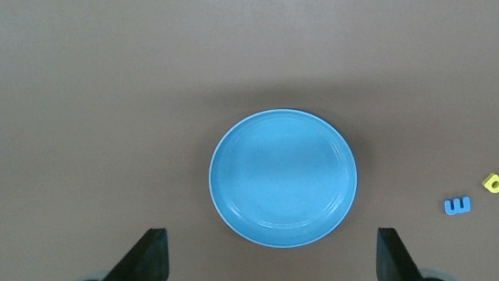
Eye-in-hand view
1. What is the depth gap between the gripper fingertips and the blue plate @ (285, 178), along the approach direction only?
32.2 centimetres
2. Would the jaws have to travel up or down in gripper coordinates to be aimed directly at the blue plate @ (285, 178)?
down
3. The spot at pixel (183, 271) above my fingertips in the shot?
no
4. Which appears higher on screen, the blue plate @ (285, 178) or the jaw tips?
the blue plate @ (285, 178)
